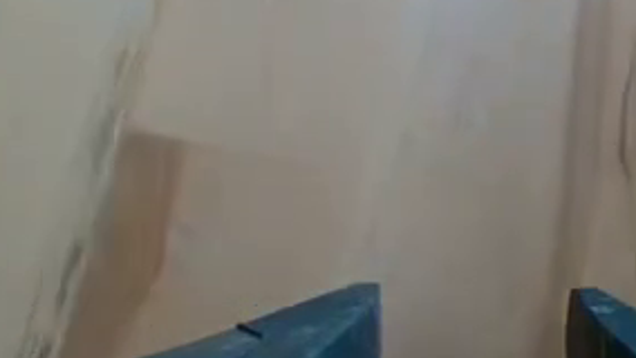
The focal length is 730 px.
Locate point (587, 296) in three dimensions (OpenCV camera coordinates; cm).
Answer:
(3.8, 1.7, 9.8)

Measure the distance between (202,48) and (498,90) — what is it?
0.058 metres

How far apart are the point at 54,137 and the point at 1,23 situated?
26mm

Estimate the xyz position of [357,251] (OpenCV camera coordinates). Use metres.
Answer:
(0.008, 0.013, 0.132)

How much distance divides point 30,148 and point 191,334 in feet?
0.152

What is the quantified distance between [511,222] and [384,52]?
4.2 cm

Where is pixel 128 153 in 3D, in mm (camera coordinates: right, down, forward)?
(-34, -5, 140)

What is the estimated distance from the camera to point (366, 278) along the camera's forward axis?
131 mm

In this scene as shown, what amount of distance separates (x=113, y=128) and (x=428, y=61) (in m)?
0.061

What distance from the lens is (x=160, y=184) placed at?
138 mm

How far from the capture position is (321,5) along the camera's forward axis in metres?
0.146

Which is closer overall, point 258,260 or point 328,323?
point 328,323

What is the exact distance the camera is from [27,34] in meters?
0.148

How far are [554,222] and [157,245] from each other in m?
0.073

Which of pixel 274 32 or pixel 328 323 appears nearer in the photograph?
pixel 328 323

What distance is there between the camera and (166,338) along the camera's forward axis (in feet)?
0.426

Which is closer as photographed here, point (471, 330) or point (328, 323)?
point (328, 323)

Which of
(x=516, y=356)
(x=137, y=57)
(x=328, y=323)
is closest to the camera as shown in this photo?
(x=328, y=323)

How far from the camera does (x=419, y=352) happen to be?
12.6cm

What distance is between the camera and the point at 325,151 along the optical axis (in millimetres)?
138

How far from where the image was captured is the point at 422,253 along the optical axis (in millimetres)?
131

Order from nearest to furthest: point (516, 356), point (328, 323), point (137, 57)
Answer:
point (328, 323) → point (516, 356) → point (137, 57)

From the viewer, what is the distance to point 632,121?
136mm
